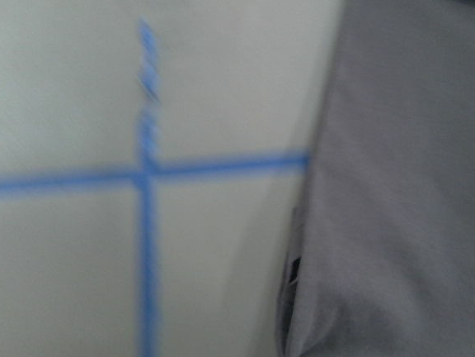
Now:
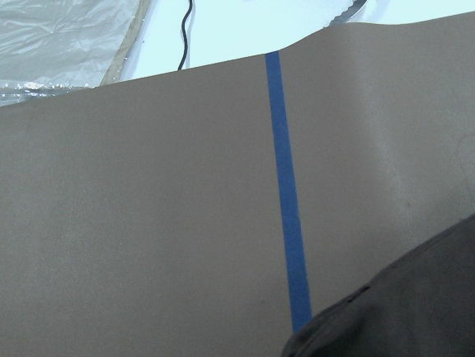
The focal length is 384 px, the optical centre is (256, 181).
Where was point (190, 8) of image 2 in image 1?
out of view
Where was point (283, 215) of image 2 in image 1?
out of view
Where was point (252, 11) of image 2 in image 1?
out of view
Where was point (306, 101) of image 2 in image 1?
out of view
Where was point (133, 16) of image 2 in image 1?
out of view
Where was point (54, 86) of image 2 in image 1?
out of view
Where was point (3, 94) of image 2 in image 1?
out of view
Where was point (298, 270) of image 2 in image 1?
out of view
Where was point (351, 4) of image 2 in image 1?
out of view
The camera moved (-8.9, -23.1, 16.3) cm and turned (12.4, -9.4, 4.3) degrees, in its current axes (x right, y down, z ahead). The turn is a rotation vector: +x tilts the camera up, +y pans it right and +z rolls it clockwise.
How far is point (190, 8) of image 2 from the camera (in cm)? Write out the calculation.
Match in image 1: out of view, so can't triangulate
Depth ≈ 49.0 cm
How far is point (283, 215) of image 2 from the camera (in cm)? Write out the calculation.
Match in image 1: out of view, so can't triangulate
Depth ≈ 21.6 cm
